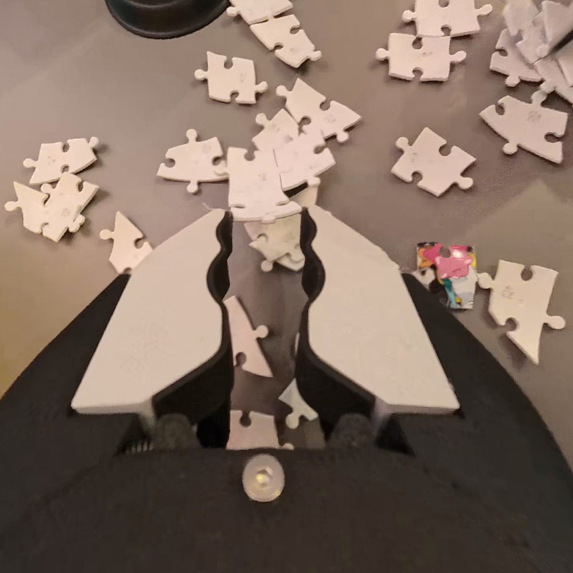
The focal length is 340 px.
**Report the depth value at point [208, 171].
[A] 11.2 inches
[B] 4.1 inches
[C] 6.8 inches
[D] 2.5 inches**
[C] 6.8 inches

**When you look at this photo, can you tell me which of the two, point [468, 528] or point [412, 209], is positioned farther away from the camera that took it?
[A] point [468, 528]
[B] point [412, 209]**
[B] point [412, 209]

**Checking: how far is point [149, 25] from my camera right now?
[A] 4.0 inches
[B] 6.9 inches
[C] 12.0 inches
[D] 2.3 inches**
[B] 6.9 inches

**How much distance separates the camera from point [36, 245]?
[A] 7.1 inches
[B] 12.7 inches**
[A] 7.1 inches

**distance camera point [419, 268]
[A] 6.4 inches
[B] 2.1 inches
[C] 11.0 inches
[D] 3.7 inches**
[A] 6.4 inches

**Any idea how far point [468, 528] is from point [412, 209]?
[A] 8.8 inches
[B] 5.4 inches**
[B] 5.4 inches

